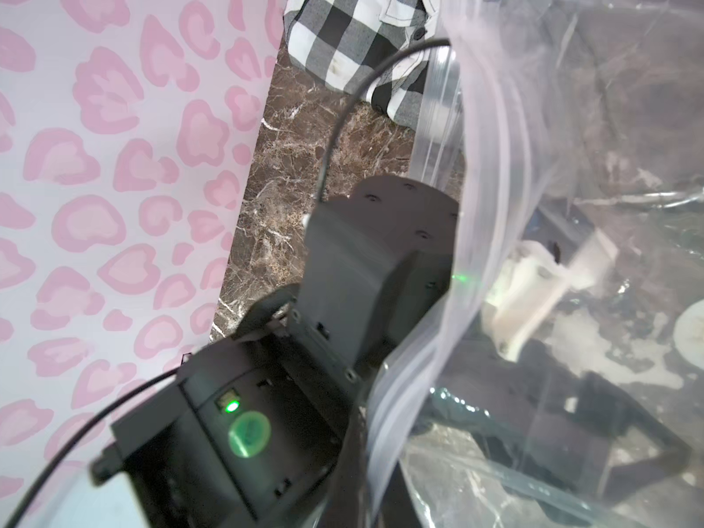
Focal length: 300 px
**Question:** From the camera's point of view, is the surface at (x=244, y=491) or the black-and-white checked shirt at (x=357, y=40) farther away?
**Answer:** Looks like the black-and-white checked shirt at (x=357, y=40).

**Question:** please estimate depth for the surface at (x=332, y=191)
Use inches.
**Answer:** Approximately 15.8 in.

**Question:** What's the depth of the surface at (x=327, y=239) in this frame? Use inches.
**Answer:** Estimated at 4.2 in.

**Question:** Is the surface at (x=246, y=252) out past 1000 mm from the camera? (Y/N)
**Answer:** N

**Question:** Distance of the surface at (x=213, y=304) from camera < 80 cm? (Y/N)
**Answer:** Y

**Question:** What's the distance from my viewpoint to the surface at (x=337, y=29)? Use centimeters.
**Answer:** Roughly 37.6 cm.

